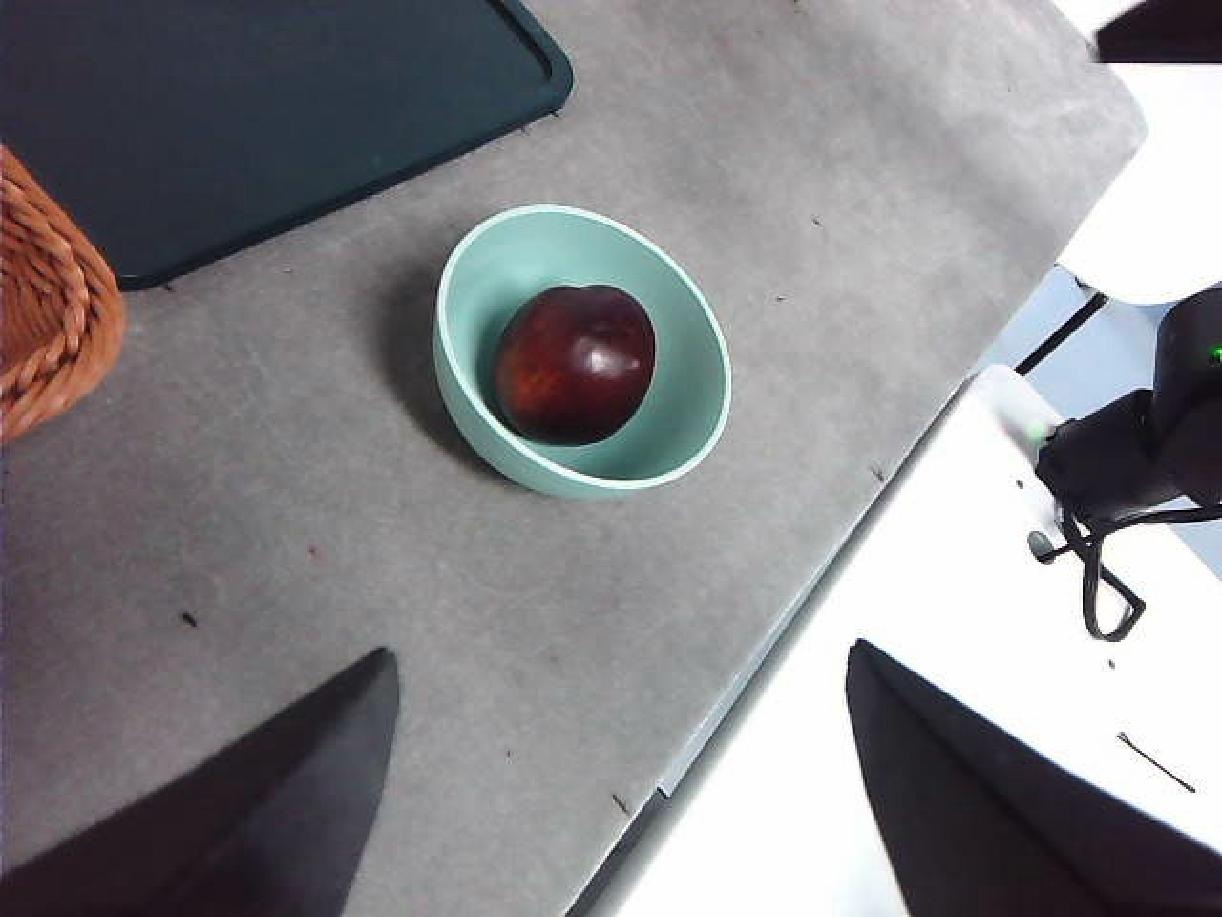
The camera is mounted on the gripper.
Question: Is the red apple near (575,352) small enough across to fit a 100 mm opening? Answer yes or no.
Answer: yes

